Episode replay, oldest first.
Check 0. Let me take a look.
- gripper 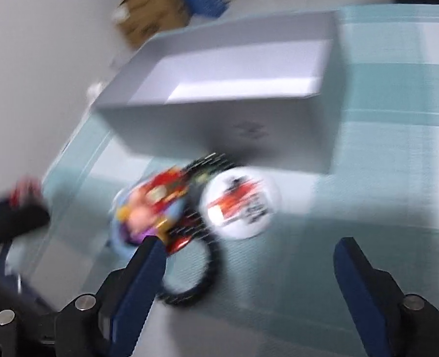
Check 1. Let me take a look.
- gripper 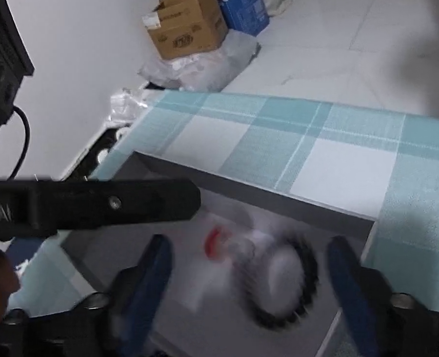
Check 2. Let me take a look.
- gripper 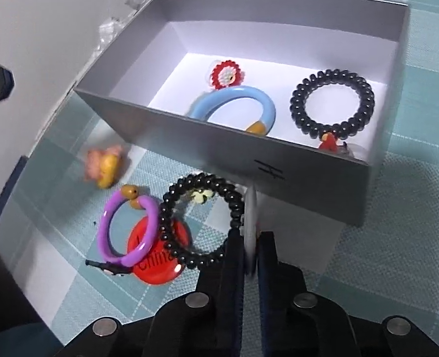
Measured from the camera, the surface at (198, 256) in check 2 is 15 centimeters away.
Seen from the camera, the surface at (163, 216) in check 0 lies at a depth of 18 centimeters.
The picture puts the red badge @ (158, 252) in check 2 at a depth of 16 centimeters.
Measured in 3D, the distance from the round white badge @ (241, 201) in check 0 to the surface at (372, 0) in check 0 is 128 centimeters.
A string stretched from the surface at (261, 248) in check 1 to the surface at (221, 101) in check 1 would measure 19 centimeters.
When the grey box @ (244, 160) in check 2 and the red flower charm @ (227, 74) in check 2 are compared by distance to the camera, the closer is the grey box.
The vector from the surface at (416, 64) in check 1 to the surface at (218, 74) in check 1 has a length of 72 centimeters.
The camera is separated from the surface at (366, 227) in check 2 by 13 centimeters.
